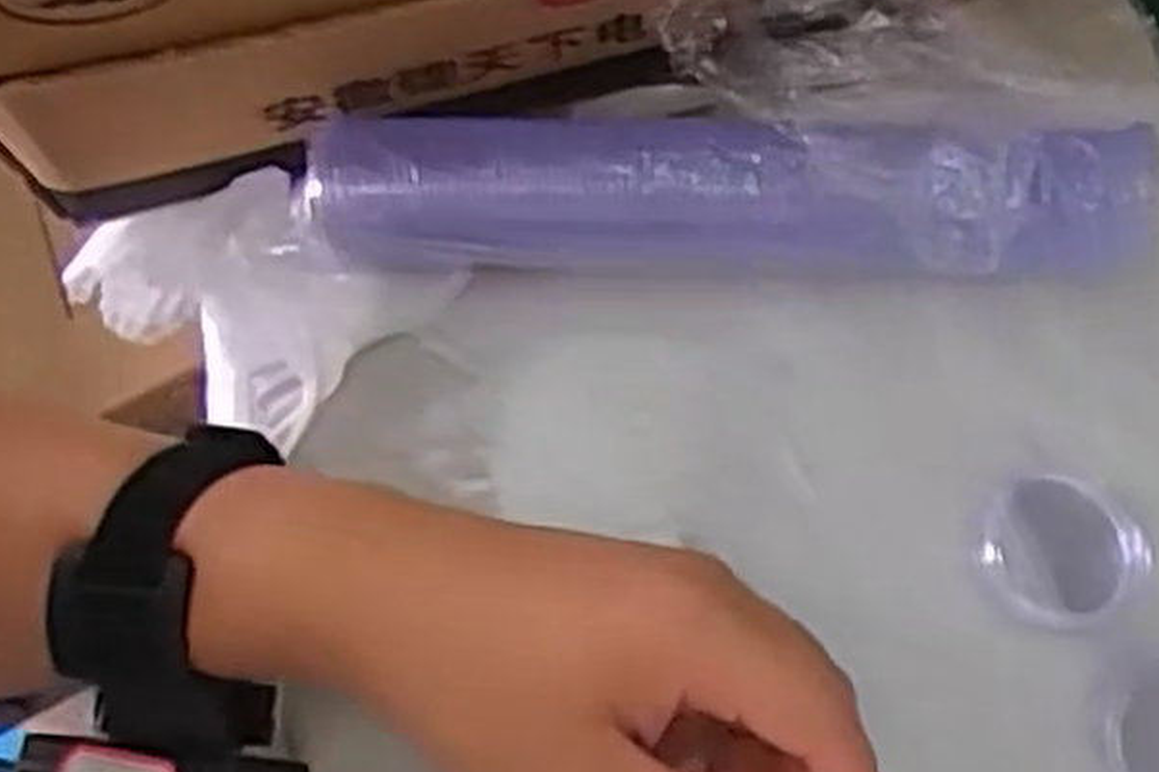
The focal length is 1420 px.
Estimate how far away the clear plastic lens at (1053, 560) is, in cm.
41.0
